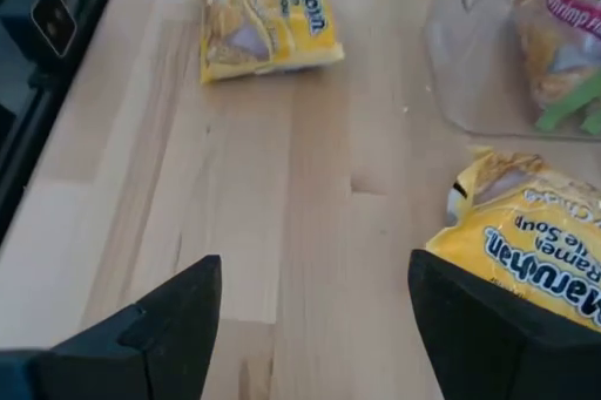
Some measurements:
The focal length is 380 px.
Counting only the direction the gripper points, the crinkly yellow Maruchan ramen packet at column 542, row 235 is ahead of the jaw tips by 3.5 in.
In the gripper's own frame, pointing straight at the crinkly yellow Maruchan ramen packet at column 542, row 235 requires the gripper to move down.
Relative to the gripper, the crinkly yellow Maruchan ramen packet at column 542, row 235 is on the right.
